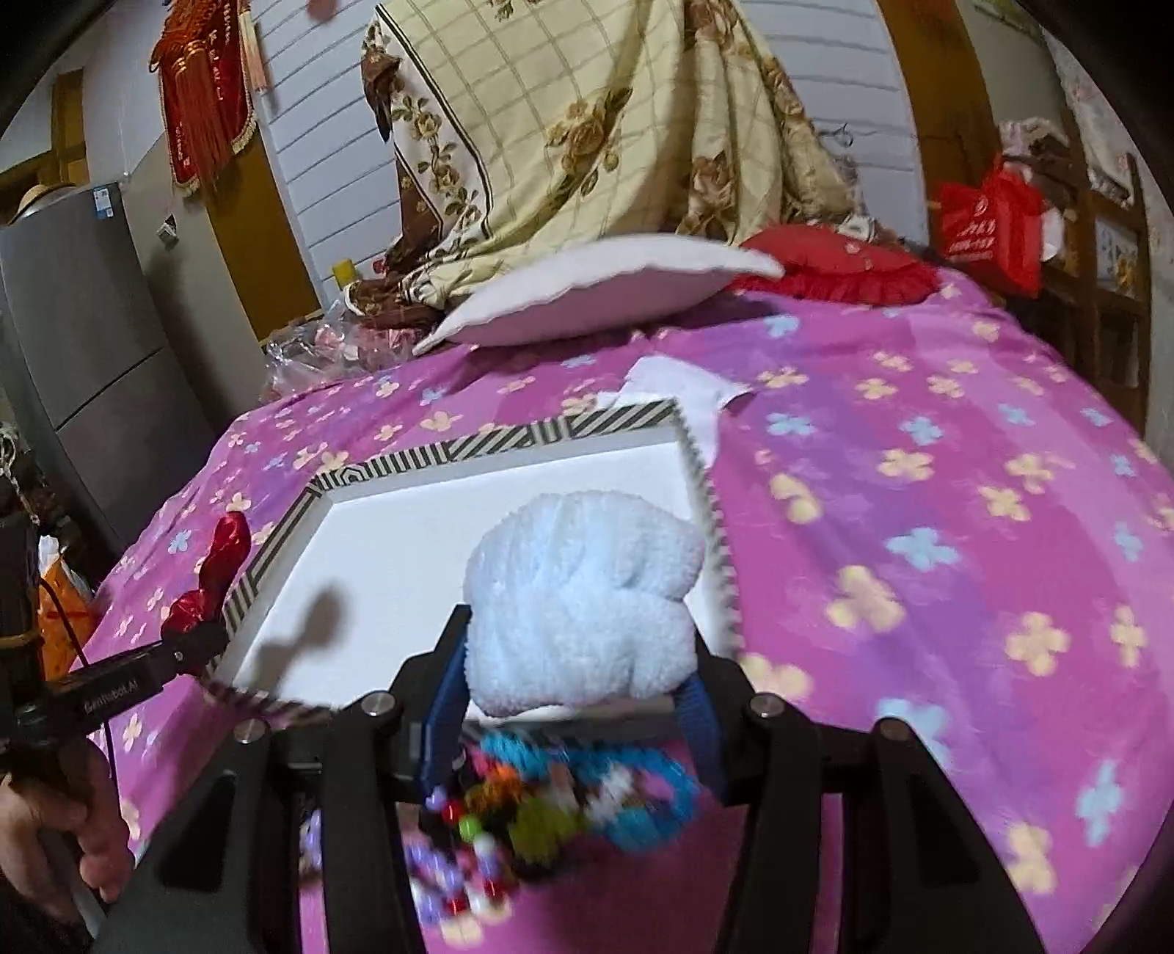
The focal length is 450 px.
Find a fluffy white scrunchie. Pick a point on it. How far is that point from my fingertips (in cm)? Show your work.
Where the fingertips would meet: at (570, 625), depth ≈ 12.9 cm
Fluffy white scrunchie: at (577, 588), depth ≈ 9.9 cm
Forward = object depth - fingertip depth = 9.9 - 12.9 = -3.0 cm
Right of the fingertips ≈ 0.1 cm
Down from the fingertips ≈ -1.7 cm
Total distance = √(forward² + right² + down²) = √((-3.0)² + 0.1² + (-1.7)²) = 3.4 cm
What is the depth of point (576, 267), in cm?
46.8
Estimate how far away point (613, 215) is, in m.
0.690
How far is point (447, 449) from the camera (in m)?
0.348
